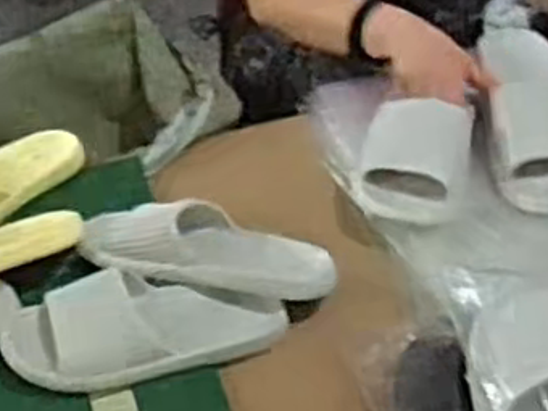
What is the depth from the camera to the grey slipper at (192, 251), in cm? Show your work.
Edge pixels: (84, 224), (335, 266)
True size across the line of sight ≈ 25.2 cm
Apparent size = sqrt((335 - 84)^2 + (266 - 224)^2) = 254 px
Focal length ≈ 1030 px
Depth = focal length * true size / apparent size = 1030 * 25.2 / 254 = 102.2 cm
